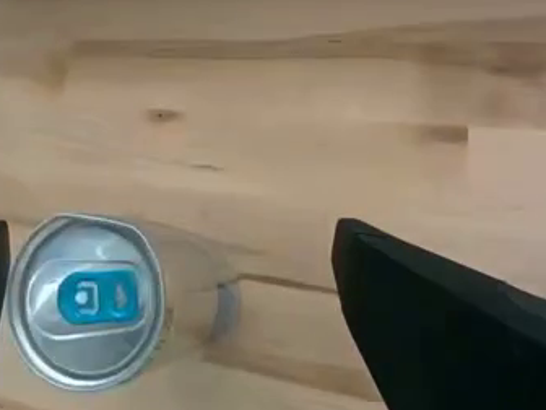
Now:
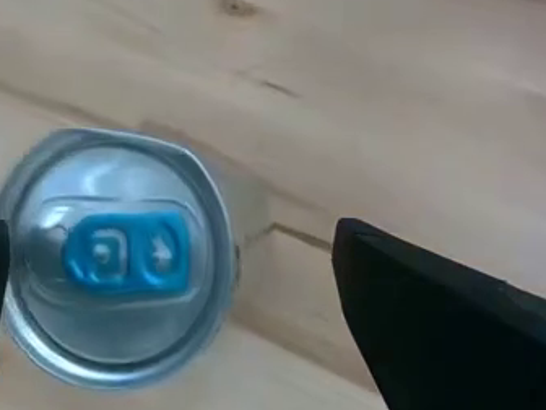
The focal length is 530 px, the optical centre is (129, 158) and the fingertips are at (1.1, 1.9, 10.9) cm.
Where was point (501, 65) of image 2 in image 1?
[360, 109]
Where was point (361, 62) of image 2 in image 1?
[261, 132]
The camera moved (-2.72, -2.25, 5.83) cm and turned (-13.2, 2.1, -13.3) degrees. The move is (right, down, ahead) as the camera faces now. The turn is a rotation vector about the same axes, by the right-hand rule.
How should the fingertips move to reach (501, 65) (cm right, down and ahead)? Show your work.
Match in image 1: (360, 109)
Lens distortion: small
With the camera's turn undone = (360, 109) rotated by (13.2, -2.1, 13.3) degrees = (365, 39)
Disparity in x = 365 - 501 = -136 px
Pixels from centre = 365 - 129 = 236 px
Depth = (focal length * move right - pixels from centre * move ahead) / disparity = (530 * (-2.72) - 236 * 5.83) / (-136) = (-1441.6 - 1375.88) / (-136) = -2817.48 / (-136) = 20.7 cm
Right of the camera ~ 14.7 cm
Down from the camera ~ -3.6 cm
Offset = (right, down, depth) - fingertips = (14.7, -3.6, 20.7) - (1.1, 1.9, 10.9) = (13.6, -5.5, 9.8) cm
Between the fingers? no
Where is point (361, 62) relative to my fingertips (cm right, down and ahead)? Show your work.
Match in image 1: (261, 132)
Lens distortion: small
With the camera's turn undone = (261, 132) rotated by (13.2, -2.1, 13.3) degrees = (261, 38)
Disparity in x = 261 - 361 = -100 px
Pixels from centre = 261 - 129 = 132 px
Depth = (focal length * move right - pixels from centre * move ahead) / disparity = (530 * (-2.72) - 132 * 5.83) / (-100) = (-1441.6 - 769.56) / (-100) = -2211.16 / (-100) = 22.1 cm
Right of the camera = (x - centre x) * depth / focal length = (361 - 129) * 22.1 / 530 = 9.7 cm
Down from the camera = (y - centre y) * depth / focal length = (62 - 158) * 22.1 / 530 = -4.0 cm
Offset = (right, down, depth) - fingertips = (9.7, -4.0, 22.1) - (1.1, 1.9, 10.9) = (8.6, -5.9, 11.2) cm
Between the fingers? no
